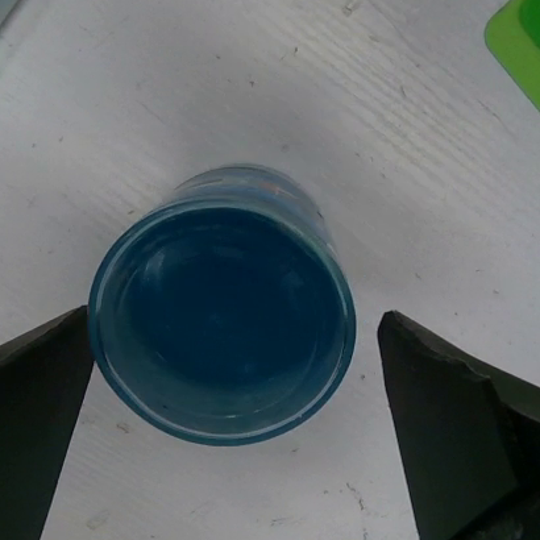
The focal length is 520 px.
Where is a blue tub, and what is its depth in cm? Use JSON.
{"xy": [219, 303], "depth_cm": 12.6}
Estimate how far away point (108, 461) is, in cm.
22.0
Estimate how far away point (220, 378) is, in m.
0.132
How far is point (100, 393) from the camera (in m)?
0.210
